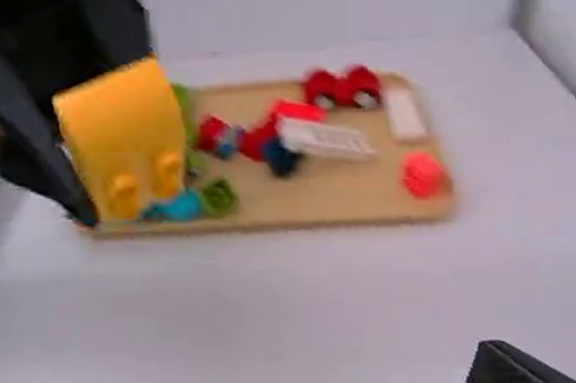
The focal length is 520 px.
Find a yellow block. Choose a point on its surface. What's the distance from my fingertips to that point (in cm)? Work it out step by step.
Where the fingertips would meet: at (225, 373), depth ≈ 9.5 cm
Yellow block: at (121, 125), depth ≈ 14.1 cm
Forward = object depth - fingertip depth = 14.1 - 9.5 = 4.6 cm
Right of the fingertips ≈ -2.8 cm
Down from the fingertips ≈ -5.1 cm
Straight-line distance = sqrt(forward^2 + right^2 + down^2) = sqrt(4.6^2 + (-2.8)^2 + (-5.1)^2) = 7.4 cm
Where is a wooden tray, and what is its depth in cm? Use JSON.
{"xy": [330, 191], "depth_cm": 51.9}
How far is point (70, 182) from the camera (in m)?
0.168
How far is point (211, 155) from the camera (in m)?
0.593
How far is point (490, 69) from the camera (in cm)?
66.7
